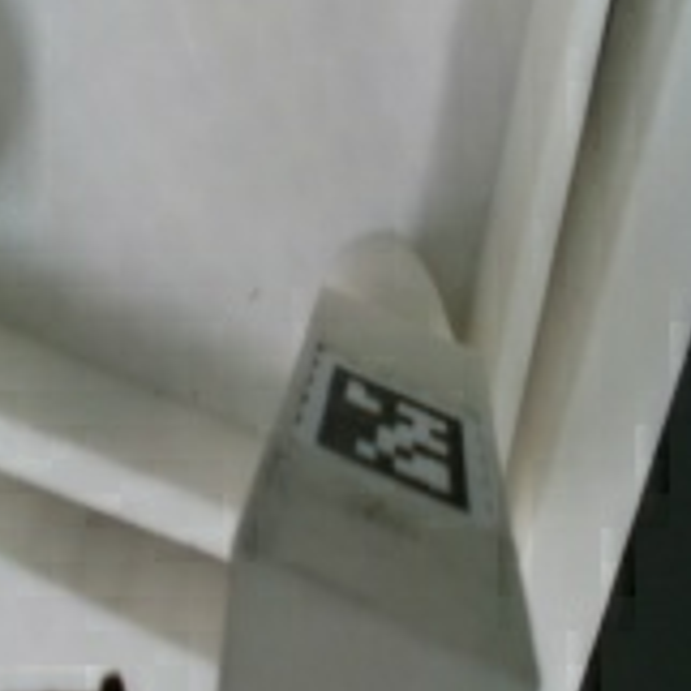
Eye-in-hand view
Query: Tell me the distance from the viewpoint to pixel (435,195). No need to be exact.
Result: 16 cm
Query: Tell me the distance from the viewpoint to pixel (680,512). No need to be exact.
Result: 18 cm
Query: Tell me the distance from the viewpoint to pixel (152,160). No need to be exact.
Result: 15 cm
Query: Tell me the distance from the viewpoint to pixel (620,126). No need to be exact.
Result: 13 cm
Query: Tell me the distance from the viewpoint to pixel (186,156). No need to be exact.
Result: 15 cm
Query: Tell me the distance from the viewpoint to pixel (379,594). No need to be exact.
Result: 7 cm
